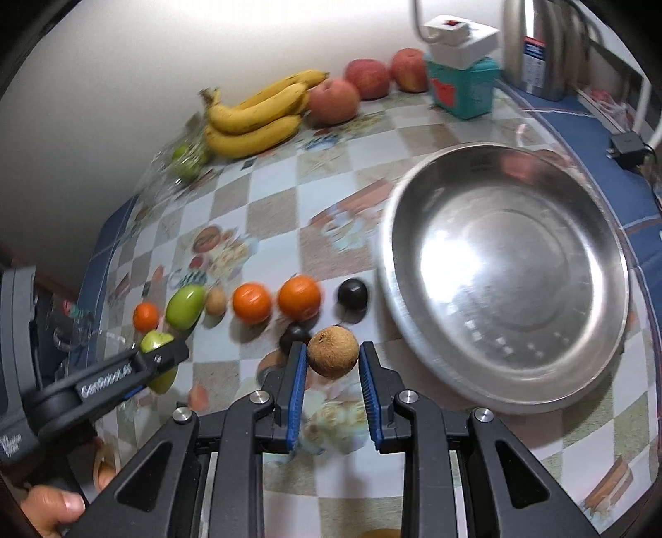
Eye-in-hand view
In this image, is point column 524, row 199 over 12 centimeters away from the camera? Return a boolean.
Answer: True
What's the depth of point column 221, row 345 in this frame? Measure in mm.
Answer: 229 millimeters.
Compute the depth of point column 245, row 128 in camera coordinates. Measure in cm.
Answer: 30.7 centimeters.
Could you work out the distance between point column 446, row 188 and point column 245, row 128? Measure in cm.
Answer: 28.8 centimeters.
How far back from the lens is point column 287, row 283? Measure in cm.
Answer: 19.3 centimeters.
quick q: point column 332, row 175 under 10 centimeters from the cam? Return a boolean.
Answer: False
